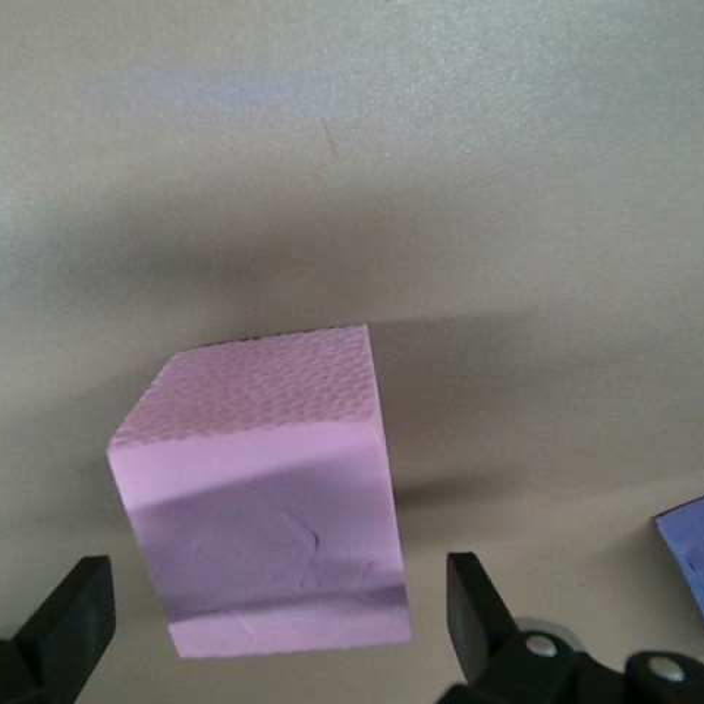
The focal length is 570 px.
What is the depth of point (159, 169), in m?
0.158
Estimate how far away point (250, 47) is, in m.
0.146
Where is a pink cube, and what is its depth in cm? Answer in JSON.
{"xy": [264, 499], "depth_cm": 11.8}
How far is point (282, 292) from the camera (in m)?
0.168
